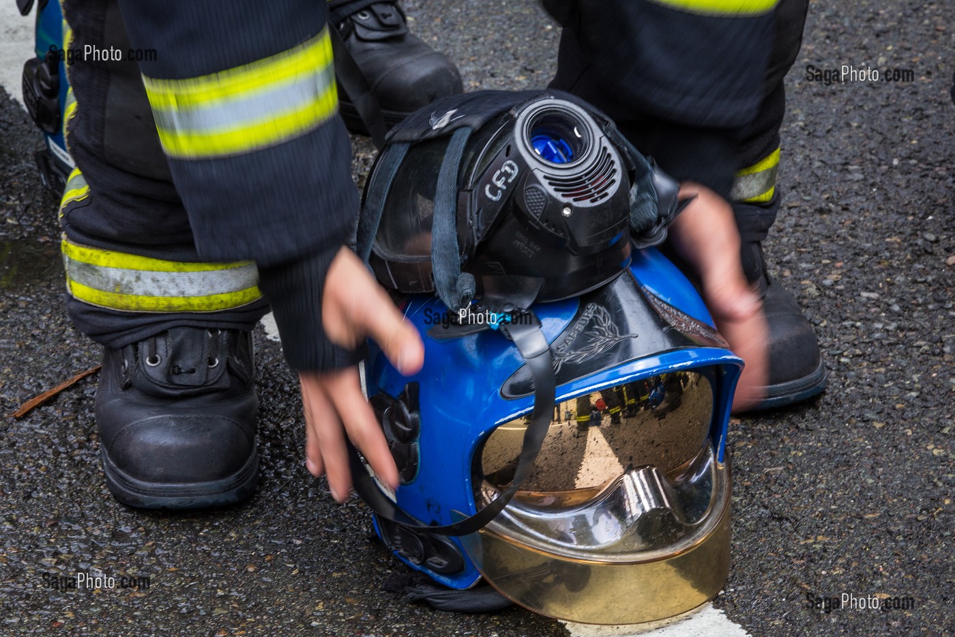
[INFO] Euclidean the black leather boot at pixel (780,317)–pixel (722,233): 11.0 inches
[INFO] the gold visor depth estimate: 38.5 inches
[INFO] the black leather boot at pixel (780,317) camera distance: 48.4 inches
